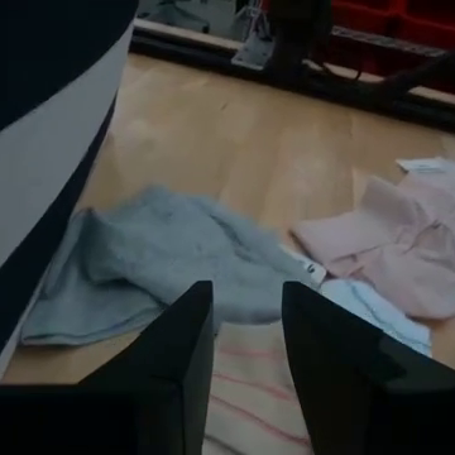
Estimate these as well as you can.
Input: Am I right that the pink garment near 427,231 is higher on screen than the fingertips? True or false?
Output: True.
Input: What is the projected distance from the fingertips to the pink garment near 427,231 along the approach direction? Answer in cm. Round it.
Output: About 26 cm, forward only.
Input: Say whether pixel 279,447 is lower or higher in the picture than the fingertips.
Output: In the picture, pixel 279,447 appears lower than the fingertips.
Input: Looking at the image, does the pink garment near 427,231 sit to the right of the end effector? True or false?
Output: True
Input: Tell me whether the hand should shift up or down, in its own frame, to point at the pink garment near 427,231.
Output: It's down in the gripper's frame.
